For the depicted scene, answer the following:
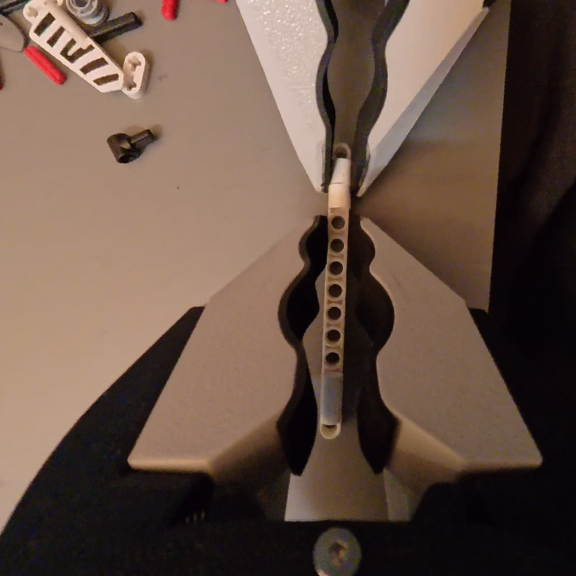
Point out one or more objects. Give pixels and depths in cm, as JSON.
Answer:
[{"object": "table", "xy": [16, 264], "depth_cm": 16.5}, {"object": "small black connector", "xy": [129, 145], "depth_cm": 15.2}]

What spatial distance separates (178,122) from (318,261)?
0.079 meters

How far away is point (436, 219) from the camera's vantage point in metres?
0.146

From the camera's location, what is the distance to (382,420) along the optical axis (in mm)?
75

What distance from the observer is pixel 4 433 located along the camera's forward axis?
0.167 m

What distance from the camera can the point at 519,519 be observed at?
0.054m

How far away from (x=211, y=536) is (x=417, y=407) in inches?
1.50

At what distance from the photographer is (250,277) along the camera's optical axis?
0.109m

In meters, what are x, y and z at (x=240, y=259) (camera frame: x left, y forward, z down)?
(0.016, 0.155, -0.011)

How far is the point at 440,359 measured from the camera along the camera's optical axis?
8.0 centimetres

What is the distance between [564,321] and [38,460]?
0.216m

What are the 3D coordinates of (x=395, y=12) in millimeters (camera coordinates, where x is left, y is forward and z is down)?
(-28, 97, -69)

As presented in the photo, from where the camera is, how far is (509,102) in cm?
21.1

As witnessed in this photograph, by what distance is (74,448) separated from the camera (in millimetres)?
73
